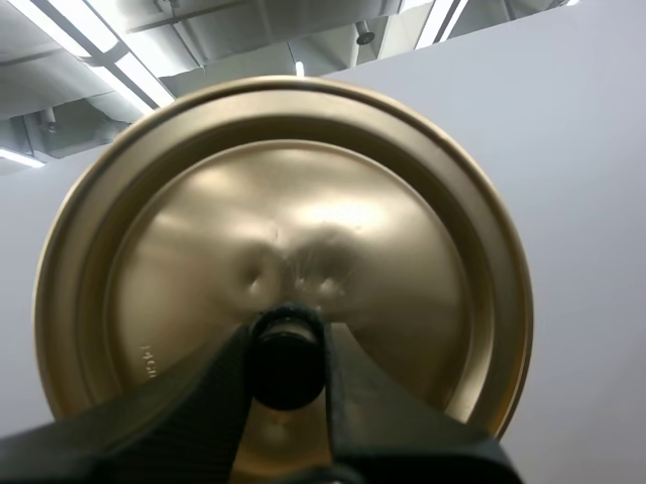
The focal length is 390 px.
Input: What's the range from the camera to the spot at (32, 65) in m? No need to be exact.
Output: 2.5 metres
Input: Am I right that the spot at (511, 121) is closer to the camera than the spot at (3, 148), or not?
Output: Yes
Input: Tell me if the spot at (66, 18) is farther away than the spot at (7, 166).
Output: No
Input: How far is the spot at (72, 84) away from the spot at (3, 148) in m? No need to be exact.
Output: 1.3 metres
Input: Please determine whether the spot at (613, 221) is closer to the camera than the spot at (72, 84).
Output: Yes
Input: distance from the spot at (613, 221) to the spot at (66, 18) in m? No need to be exact.
Output: 2.5 metres
